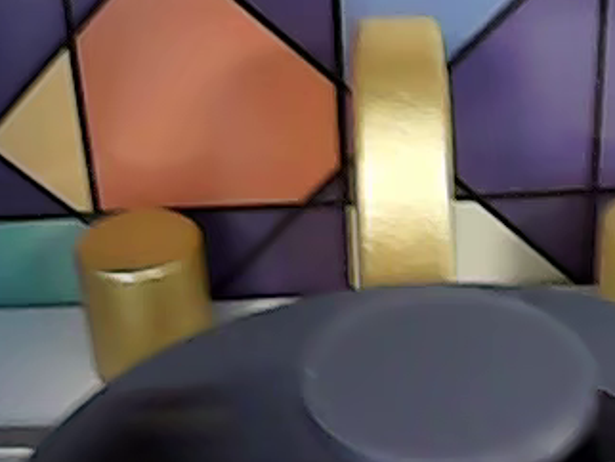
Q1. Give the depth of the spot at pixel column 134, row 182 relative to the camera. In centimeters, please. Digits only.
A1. 31.7

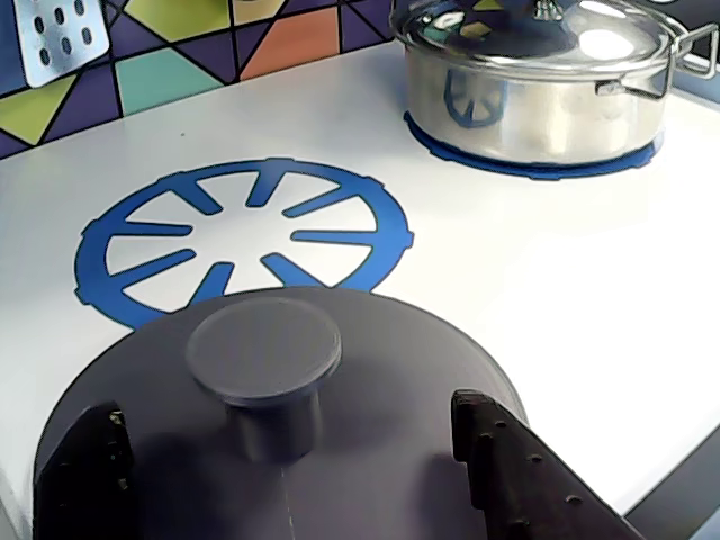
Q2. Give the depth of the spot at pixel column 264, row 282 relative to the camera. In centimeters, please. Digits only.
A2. 19.6

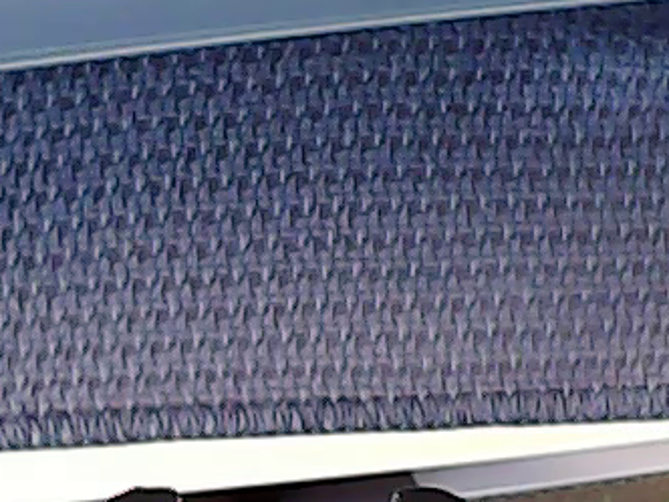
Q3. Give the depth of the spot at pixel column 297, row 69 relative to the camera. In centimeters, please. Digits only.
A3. 24.1

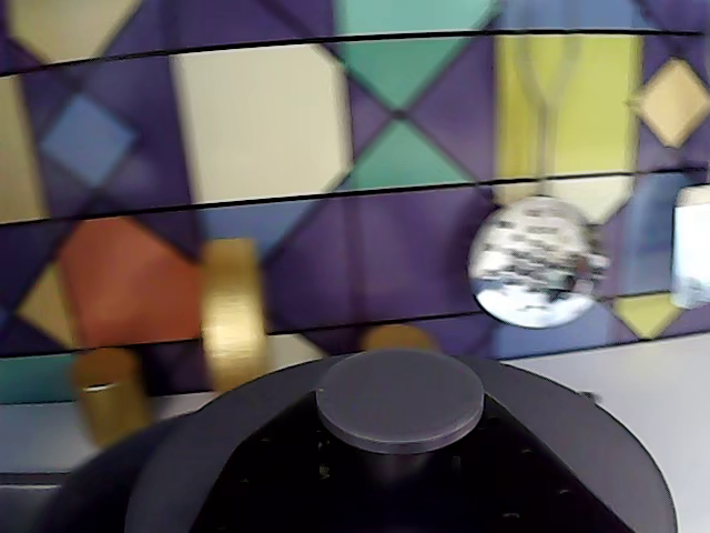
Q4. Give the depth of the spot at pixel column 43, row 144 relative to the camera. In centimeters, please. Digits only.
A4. 27.2

